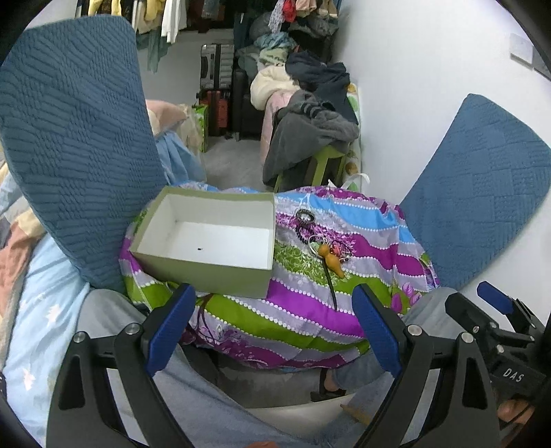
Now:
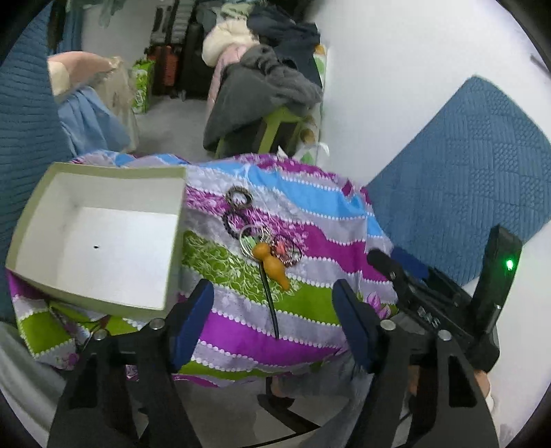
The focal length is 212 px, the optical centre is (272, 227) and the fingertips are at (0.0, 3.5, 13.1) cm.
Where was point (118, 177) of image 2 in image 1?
[219, 199]
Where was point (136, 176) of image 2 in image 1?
[233, 199]
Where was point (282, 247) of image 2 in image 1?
[337, 249]
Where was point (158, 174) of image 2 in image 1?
[251, 198]
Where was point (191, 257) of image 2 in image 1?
[276, 254]
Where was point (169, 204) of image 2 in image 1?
[261, 219]
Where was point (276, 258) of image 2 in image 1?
[334, 255]
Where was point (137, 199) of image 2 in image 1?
[234, 216]
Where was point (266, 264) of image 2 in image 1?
[327, 259]
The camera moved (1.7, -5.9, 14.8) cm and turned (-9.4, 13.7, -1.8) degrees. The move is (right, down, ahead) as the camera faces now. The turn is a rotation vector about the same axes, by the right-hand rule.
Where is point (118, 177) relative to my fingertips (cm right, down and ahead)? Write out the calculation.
In image 1: (219, 199)
Lens distortion: too large to triangulate
Depth by eye ≈ 22.7 cm
Right of the camera ≈ -20.9 cm
Down from the camera ≈ -6.7 cm
From the fingertips = (right, down, depth) − fingertips = (-20.9, -6.7, 22.7) − (0.0, 3.5, 13.1) = (-20.9, -10.2, 9.6) cm
Would the fingertips close on that exact spot? no
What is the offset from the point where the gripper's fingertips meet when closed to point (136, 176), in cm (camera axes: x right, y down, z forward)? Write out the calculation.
In image 1: (233, 199)
Lens distortion: too large to triangulate
Depth by eye ≈ 23.4 cm
Right of the camera ≈ -18.0 cm
Down from the camera ≈ -6.6 cm
From the fingertips = (right, down, depth) − fingertips = (-18.0, -6.6, 23.4) − (0.0, 3.5, 13.1) = (-18.0, -10.1, 10.3) cm
Would the fingertips close on that exact spot? no
